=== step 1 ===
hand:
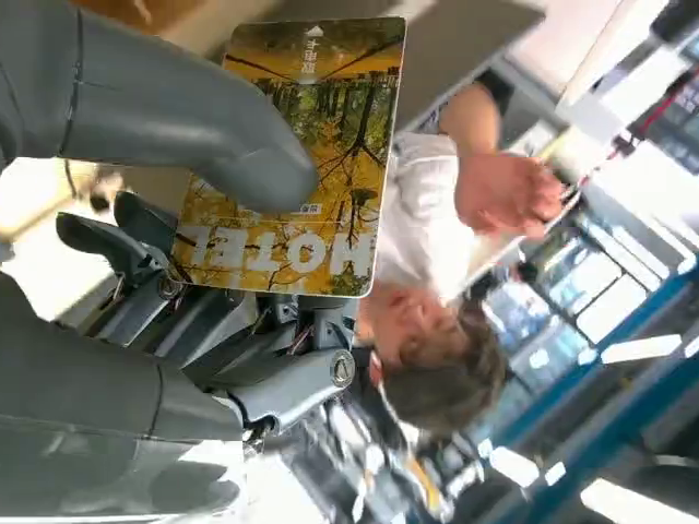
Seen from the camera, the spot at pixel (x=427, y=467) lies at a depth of 2061 mm.
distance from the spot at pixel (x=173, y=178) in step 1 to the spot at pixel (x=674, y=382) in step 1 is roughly 4366 mm
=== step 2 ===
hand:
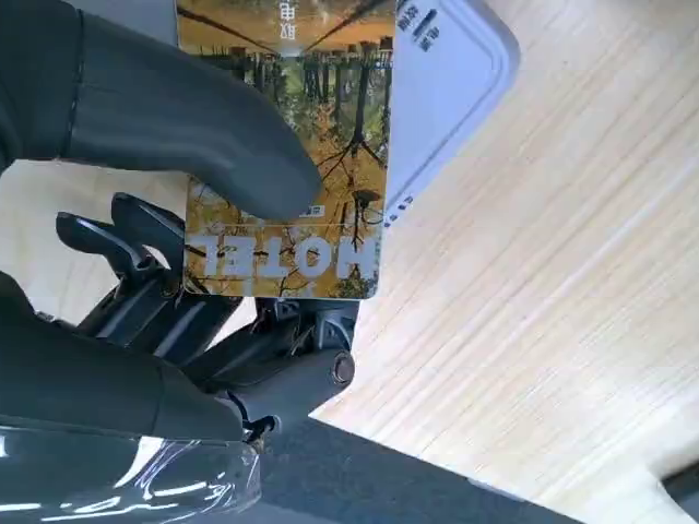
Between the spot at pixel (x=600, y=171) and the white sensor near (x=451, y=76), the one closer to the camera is the white sensor near (x=451, y=76).
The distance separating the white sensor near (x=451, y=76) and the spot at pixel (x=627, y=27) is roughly 65 mm.
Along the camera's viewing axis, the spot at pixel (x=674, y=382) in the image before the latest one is 3767 mm out.
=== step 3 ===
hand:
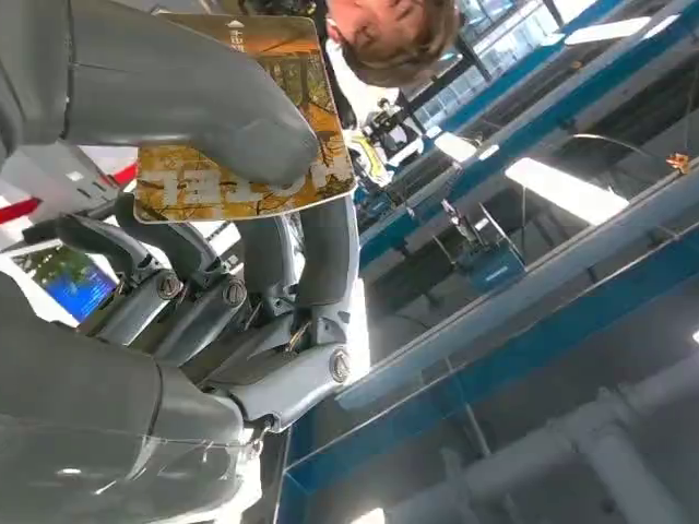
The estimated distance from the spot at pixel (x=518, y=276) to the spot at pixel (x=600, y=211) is 662 mm.
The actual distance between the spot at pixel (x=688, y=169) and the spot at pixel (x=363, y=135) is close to 1500 mm.
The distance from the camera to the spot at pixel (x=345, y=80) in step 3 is 2078 mm.
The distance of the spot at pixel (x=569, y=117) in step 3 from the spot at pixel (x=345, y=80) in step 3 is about 2676 mm.
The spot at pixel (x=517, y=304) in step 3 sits 2518 mm from the camera.
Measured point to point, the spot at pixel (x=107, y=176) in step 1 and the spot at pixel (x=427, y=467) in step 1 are 1931 mm apart.
